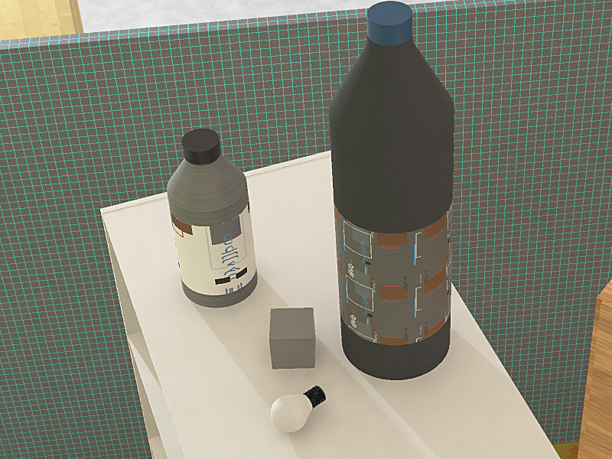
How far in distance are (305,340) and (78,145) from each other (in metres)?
0.732

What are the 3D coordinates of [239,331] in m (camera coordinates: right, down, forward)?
(-0.055, 0.084, 1.108)

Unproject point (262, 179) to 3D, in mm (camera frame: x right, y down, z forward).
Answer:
(-41, -47, 1255)

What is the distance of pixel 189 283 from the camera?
3.686ft

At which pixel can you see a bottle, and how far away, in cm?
[393,203], 93.6 cm

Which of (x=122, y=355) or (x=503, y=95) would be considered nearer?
(x=503, y=95)

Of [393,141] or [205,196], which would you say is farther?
[205,196]

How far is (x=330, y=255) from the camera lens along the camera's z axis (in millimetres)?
1171

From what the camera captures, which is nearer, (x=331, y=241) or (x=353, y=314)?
(x=353, y=314)

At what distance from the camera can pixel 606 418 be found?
3.949 feet

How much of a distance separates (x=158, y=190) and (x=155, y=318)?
64.5 centimetres

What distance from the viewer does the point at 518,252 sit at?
6.140 feet

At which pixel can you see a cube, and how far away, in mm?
(292, 338), 1051 mm

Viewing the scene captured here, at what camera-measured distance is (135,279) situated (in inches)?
45.75

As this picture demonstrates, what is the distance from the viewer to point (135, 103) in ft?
5.445

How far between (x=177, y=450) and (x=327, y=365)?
22.0 centimetres

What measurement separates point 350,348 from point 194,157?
195 mm

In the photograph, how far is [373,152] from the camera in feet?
2.984

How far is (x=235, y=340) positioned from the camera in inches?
43.33
